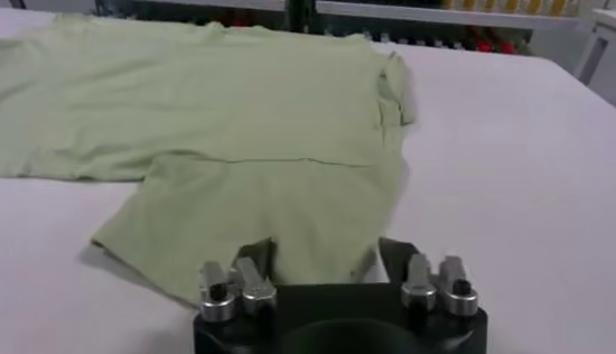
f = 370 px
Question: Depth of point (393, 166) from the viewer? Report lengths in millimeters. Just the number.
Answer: 326

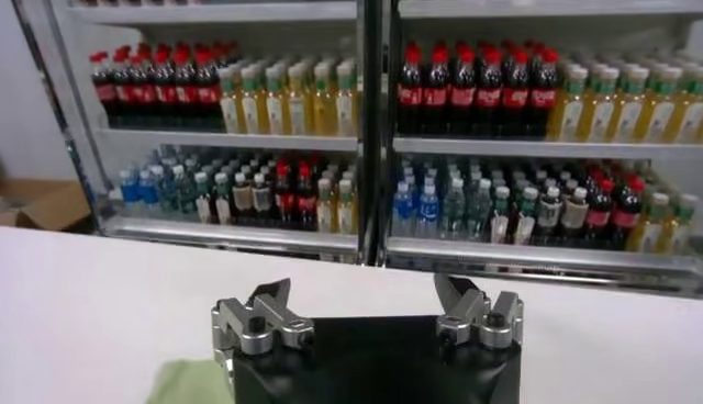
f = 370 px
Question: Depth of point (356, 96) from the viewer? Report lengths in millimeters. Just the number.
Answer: 1061

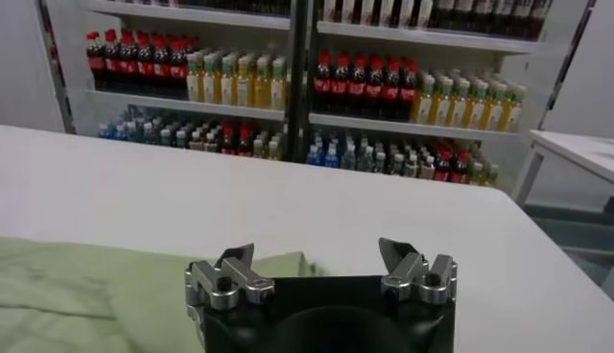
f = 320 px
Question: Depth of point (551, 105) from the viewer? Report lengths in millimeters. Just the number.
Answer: 1185

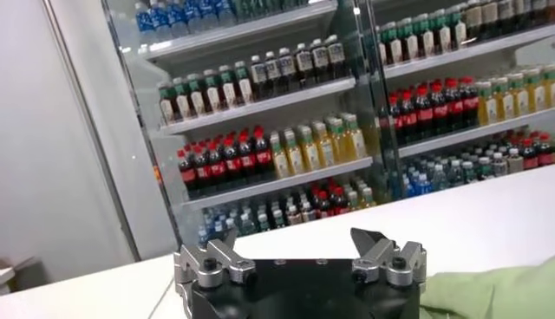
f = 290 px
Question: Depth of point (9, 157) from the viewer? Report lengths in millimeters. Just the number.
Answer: 1893

